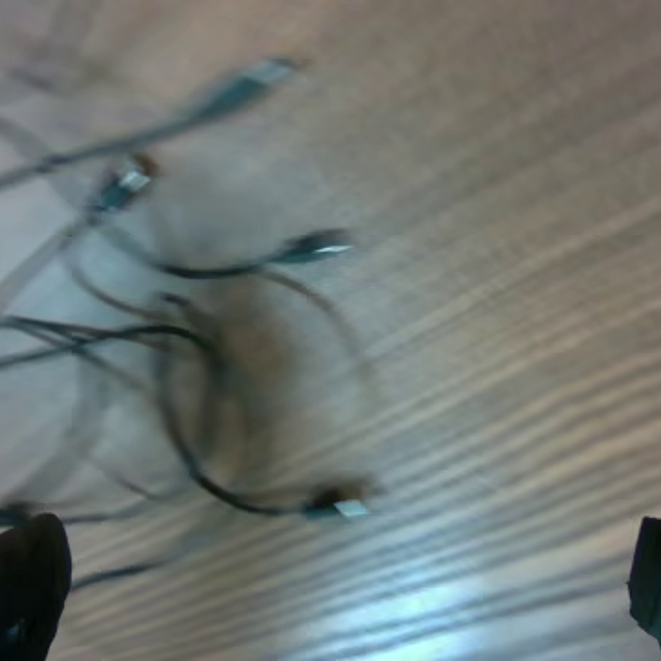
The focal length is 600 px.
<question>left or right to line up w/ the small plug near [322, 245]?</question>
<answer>left</answer>
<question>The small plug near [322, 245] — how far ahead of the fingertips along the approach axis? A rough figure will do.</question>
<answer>7 in</answer>
